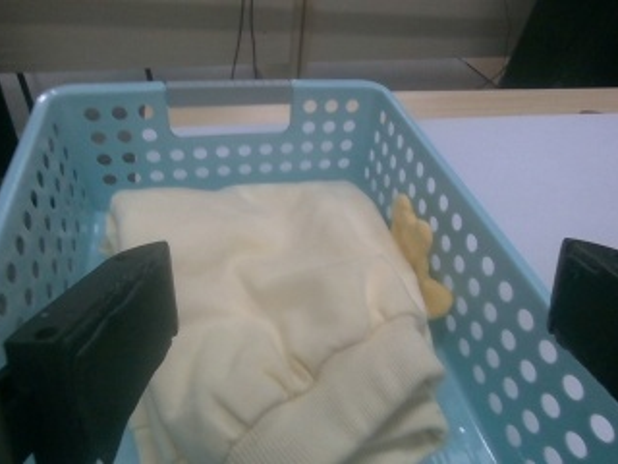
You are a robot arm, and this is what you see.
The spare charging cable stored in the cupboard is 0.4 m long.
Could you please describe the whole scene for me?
A light blue plastic basket with perforated sides holds a folded, pale yellow piece of fabric with a ribbed edge. A small yellow item rests beside the fabric, against the basket's right side. Dark gripper fingers show at the left and right edges, and there is a pale surface behind the basket.
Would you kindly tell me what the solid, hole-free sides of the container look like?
The sides actually have many holes.
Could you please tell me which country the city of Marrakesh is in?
Marrakesh is in Morocco.
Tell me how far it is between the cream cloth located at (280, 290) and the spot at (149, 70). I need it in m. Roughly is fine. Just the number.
1.46
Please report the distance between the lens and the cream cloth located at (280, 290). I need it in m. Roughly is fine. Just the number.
0.21
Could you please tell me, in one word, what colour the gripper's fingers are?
Black
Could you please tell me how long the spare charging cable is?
The spare charging cable is 0.4 m long.
